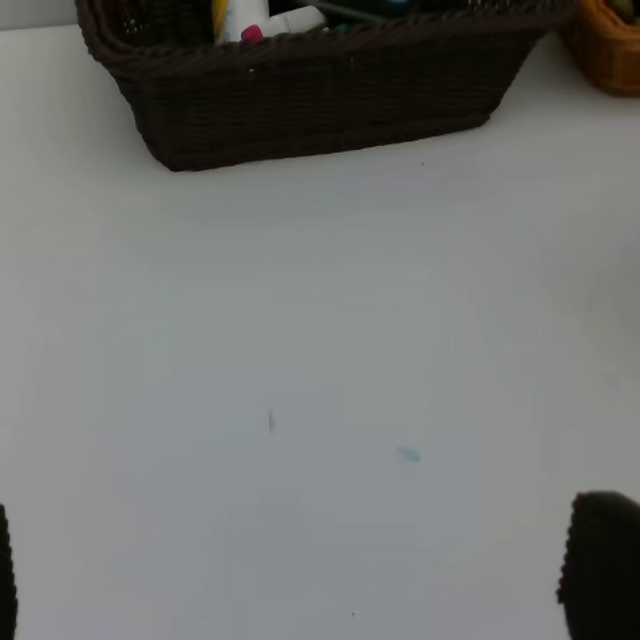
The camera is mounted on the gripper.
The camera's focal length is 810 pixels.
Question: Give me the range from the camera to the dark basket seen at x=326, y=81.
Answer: 19.5 inches

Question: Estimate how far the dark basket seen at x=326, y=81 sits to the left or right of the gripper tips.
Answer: right by 1.4 inches

